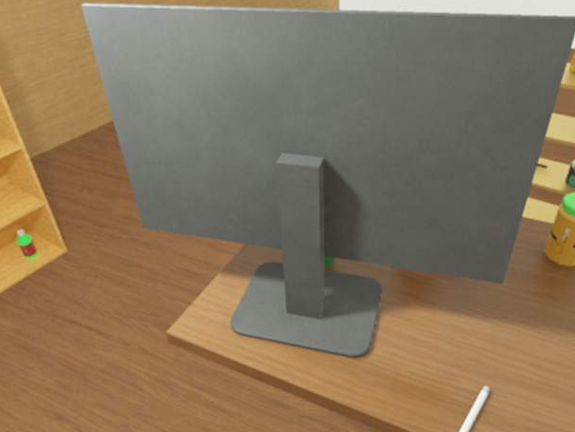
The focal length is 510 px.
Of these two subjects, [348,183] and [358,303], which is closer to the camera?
[348,183]

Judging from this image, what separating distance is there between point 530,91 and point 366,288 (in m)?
0.41

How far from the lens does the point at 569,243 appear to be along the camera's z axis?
2.729 ft

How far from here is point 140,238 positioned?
8.333ft

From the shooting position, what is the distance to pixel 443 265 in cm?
68.3

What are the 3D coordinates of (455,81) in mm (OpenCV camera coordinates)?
(178, -142, 541)

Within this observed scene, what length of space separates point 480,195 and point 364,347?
274 mm

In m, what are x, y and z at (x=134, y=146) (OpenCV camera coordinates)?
(-0.217, -0.098, 0.721)

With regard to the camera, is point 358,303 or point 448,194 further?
point 358,303

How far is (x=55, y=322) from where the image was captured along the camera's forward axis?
2.10 meters

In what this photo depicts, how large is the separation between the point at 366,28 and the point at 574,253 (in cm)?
56.1

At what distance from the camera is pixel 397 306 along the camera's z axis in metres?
0.81

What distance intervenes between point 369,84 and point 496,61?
0.431 ft

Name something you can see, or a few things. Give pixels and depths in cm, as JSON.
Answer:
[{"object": "pen", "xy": [472, 414], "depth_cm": 63.5}, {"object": "jar", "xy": [574, 228], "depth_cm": 81.5}, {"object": "monitor", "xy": [343, 137], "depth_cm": 61.7}]

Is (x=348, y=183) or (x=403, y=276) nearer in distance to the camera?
(x=348, y=183)

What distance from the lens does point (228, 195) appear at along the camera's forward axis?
2.370 feet

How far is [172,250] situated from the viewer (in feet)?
8.03

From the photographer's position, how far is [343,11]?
21.08 inches
